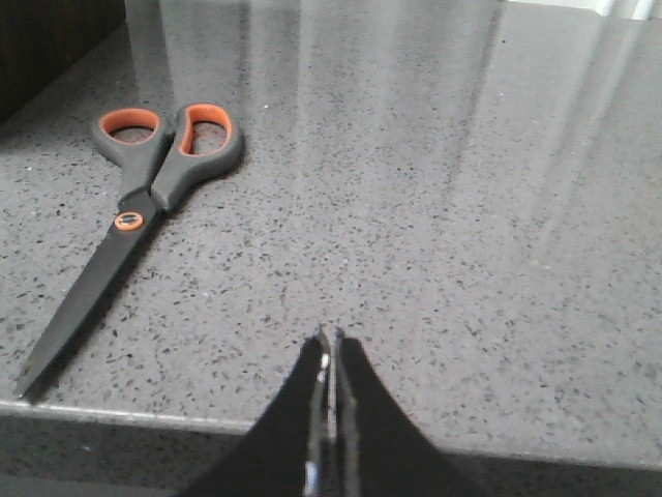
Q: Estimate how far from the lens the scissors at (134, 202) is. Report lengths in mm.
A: ~195 millimetres
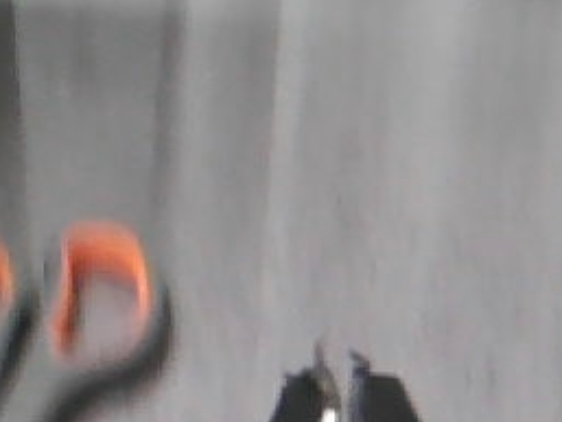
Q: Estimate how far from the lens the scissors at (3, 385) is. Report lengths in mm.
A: ~238 millimetres
